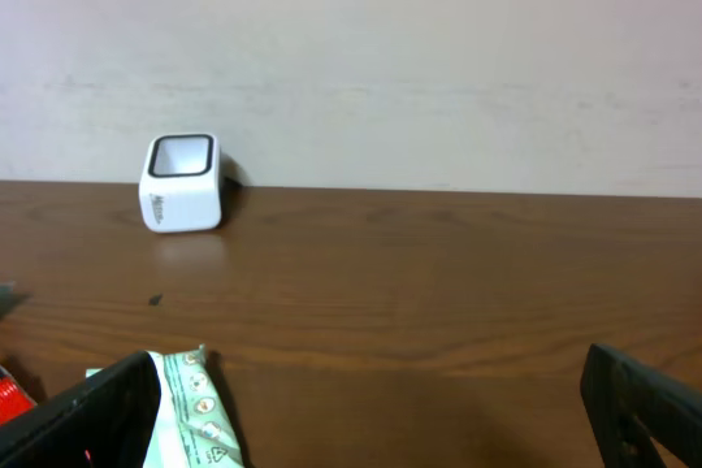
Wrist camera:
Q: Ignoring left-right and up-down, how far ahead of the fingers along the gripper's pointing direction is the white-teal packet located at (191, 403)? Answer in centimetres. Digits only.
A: 12.0
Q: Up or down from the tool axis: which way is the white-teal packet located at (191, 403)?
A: down
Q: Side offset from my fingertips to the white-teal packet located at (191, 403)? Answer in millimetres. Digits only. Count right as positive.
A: -107
